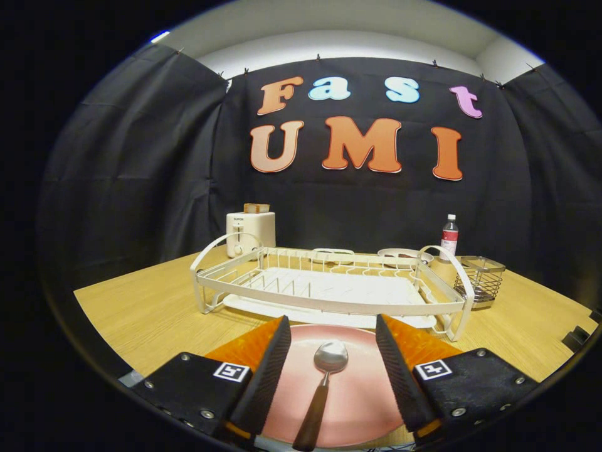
The range from the camera to the spoon at column 323, row 383 is 14.5cm.
Between the spot at pixel column 342, row 226 and the dish rack at column 325, row 285, the one more in the foreground is the dish rack at column 325, row 285.
Looking through the camera, the spot at pixel column 261, row 348 is about 9.5cm away.
Depth-wise, of the spot at pixel column 401, row 331 and the spot at pixel column 456, row 301, the nearer is the spot at pixel column 401, row 331.
